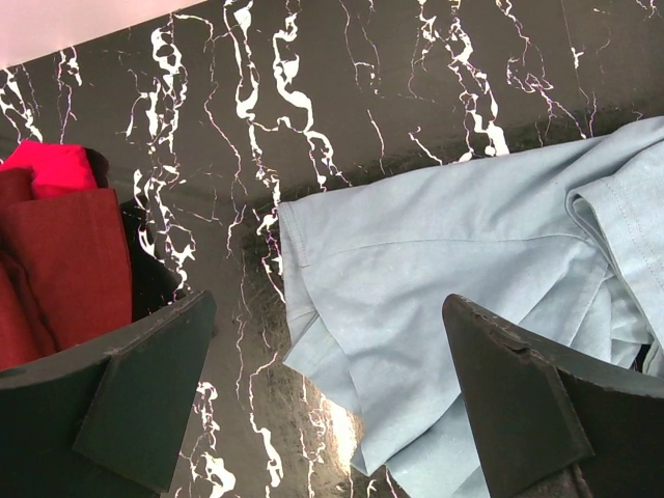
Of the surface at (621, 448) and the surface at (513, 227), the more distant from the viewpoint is the surface at (513, 227).
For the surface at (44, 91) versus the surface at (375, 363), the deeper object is the surface at (44, 91).
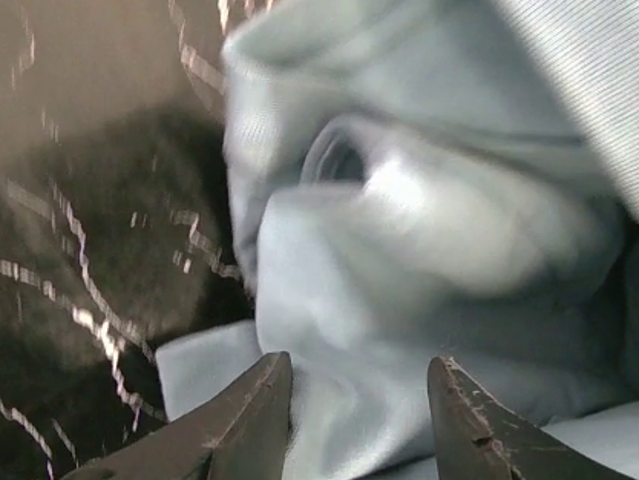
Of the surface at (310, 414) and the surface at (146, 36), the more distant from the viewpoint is the surface at (146, 36).
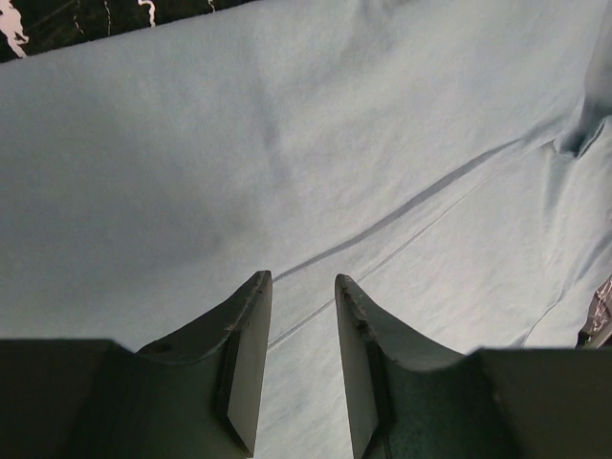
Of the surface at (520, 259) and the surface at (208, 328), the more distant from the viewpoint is the surface at (520, 259).
